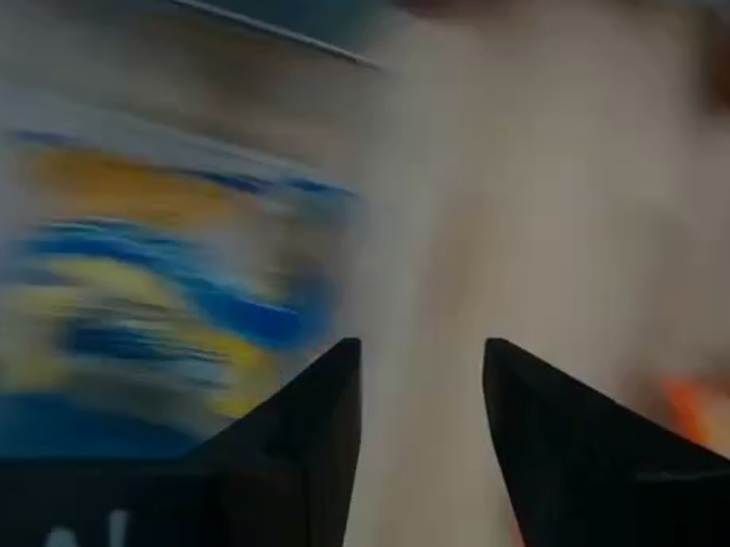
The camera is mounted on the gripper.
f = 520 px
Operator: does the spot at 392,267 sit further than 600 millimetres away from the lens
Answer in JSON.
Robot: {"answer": false}
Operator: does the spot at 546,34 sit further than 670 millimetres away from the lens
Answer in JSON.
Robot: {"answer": false}
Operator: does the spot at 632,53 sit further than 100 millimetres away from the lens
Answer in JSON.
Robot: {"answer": true}
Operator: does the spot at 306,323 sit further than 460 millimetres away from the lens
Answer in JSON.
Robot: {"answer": false}
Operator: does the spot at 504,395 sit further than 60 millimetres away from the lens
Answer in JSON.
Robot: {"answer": true}
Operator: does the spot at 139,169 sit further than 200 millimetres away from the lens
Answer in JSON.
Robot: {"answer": true}
